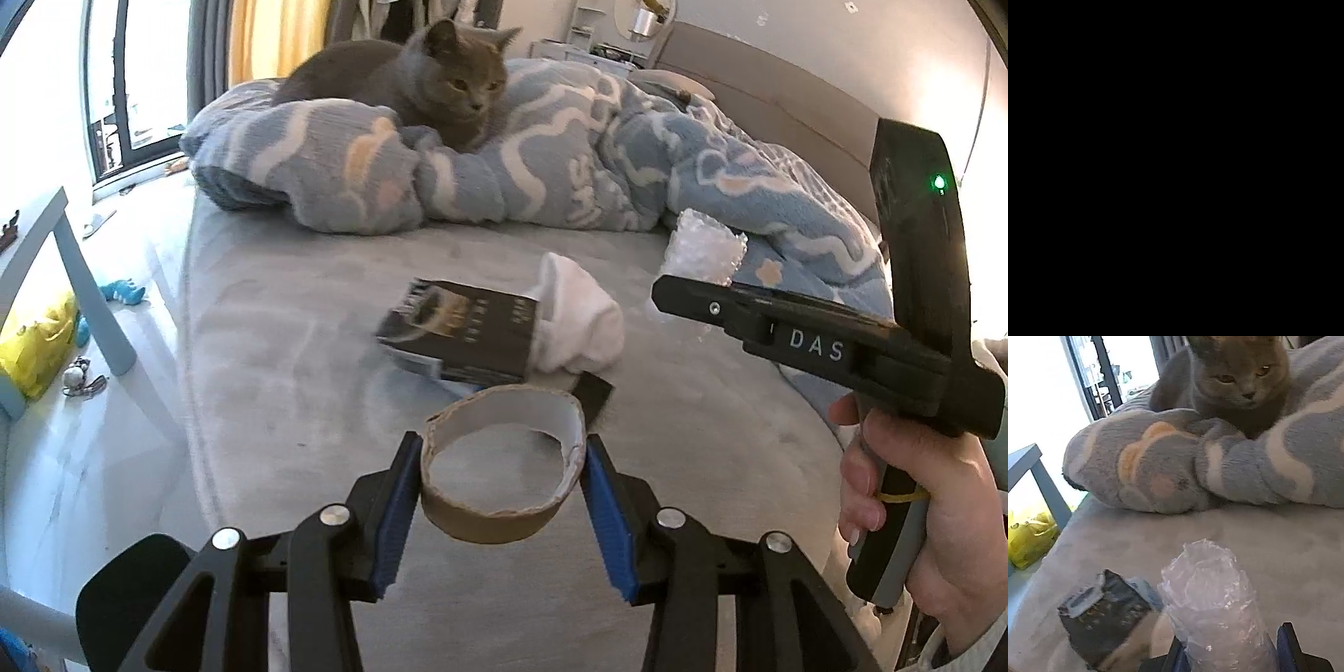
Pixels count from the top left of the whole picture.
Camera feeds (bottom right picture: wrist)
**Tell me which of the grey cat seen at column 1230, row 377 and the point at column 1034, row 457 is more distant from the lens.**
the point at column 1034, row 457

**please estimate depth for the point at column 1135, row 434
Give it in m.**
0.315 m

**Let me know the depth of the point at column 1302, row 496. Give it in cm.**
27.7 cm

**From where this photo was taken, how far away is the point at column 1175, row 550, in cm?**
29.0 cm

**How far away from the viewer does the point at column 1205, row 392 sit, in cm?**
32.4 cm

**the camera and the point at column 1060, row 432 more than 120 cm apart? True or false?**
true

